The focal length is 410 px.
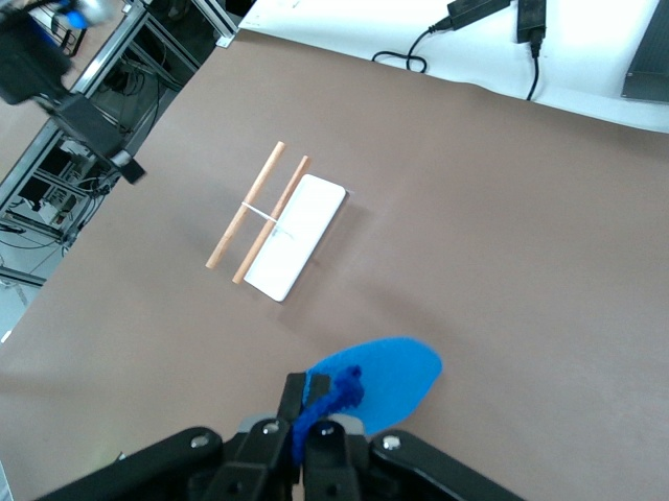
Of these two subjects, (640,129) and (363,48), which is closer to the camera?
(640,129)

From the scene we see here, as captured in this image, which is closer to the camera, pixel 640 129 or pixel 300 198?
pixel 640 129

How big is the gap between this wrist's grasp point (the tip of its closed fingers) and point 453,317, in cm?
47.0

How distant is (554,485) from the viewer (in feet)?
1.552

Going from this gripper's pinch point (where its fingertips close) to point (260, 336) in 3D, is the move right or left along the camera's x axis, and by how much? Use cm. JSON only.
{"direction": "left", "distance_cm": 12.8}

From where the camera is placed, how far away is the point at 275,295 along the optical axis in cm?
74.3

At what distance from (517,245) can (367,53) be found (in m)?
0.548

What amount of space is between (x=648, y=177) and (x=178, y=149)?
1003 millimetres

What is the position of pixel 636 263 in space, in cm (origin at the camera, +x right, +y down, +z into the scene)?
(38.6, 1.5, 51.8)

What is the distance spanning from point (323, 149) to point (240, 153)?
22.7 centimetres

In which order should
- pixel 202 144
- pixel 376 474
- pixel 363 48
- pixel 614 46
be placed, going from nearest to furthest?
pixel 376 474 → pixel 614 46 → pixel 363 48 → pixel 202 144

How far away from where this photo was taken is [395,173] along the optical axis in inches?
28.79

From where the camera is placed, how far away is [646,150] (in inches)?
22.06

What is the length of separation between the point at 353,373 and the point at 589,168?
585 millimetres

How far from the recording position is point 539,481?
0.480 m

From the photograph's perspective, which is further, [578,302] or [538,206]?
[538,206]

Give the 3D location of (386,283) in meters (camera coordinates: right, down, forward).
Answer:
(0.080, 0.051, 0.663)

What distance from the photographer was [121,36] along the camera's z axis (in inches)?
61.98

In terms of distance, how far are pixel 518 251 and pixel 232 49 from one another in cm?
95.6

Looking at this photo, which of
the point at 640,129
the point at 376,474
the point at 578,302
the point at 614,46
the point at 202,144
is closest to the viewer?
the point at 376,474

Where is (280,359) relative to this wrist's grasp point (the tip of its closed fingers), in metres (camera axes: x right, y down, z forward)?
(-0.087, 0.126, 0.536)

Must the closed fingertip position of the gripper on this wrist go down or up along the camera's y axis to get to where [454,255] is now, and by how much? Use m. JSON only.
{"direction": "up", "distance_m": 0.055}

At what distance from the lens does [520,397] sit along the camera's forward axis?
521 millimetres

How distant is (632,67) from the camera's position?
572mm

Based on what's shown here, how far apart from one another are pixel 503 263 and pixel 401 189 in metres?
0.219

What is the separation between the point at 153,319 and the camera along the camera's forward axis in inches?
34.39

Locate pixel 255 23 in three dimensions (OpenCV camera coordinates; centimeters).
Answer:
(-22.7, -63.7, 111.7)
